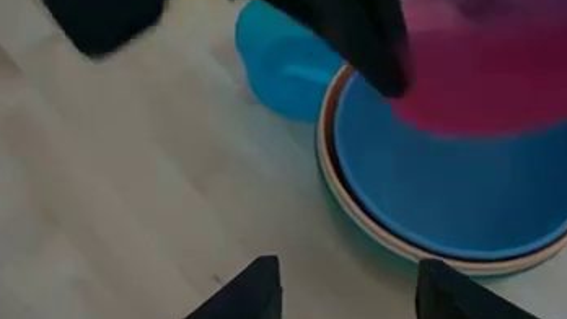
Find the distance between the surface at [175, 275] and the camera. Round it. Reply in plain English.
Around 35 cm.
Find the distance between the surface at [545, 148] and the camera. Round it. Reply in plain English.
Around 35 cm.
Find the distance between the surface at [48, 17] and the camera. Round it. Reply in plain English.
Around 48 cm.
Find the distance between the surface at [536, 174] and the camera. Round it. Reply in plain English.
Around 35 cm.
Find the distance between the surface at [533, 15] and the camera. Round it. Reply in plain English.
Around 20 cm.
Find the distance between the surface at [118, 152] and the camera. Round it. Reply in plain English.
Around 40 cm.
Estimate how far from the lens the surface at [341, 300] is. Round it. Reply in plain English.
35 cm from the camera.
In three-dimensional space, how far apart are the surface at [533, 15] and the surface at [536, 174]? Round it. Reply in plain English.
It comes to 18 cm.
